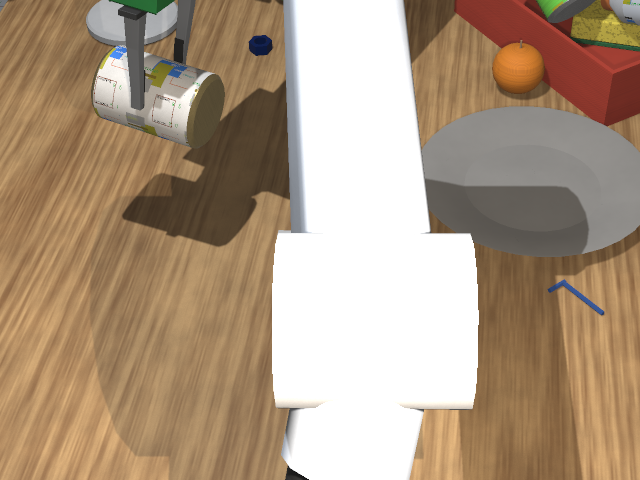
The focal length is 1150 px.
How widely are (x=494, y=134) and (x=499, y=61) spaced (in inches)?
4.02

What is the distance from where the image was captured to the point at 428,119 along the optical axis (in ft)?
4.409

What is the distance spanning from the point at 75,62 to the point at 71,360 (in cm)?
50.7

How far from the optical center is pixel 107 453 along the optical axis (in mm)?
998

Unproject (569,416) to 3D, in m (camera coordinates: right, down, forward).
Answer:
(0.221, 0.156, 1.017)

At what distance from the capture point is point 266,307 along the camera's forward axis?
1124 millimetres

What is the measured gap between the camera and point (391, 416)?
0.504 meters

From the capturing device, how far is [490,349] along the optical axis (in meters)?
1.077

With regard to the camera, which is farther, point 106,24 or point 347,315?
point 106,24

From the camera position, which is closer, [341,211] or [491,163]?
[341,211]

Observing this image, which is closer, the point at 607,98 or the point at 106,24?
the point at 607,98

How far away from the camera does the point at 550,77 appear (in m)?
1.380

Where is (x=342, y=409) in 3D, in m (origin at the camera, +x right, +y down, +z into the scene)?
(0.010, 0.074, 0.502)

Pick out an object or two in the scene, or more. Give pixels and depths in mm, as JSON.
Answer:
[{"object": "nut", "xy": [260, 45], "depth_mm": 1444}, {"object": "can", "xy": [167, 100], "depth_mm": 1069}]

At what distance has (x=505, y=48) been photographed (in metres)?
1.356

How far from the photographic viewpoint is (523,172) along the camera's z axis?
1262 millimetres

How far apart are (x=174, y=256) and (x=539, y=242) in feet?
1.225

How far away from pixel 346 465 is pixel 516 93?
928mm
